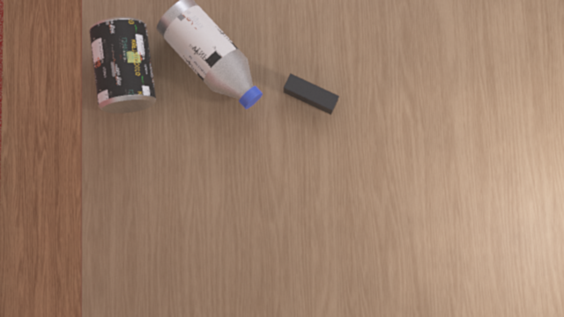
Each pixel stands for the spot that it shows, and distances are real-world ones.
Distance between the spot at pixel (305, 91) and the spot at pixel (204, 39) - 5.8 in
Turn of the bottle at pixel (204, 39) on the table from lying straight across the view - 48 degrees
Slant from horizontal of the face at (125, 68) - 13 degrees
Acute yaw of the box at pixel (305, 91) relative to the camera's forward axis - 65 degrees
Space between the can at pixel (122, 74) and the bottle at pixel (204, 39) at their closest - 0.5 in
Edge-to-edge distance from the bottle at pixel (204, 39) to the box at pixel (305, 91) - 1.1 in
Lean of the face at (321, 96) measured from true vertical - 90 degrees
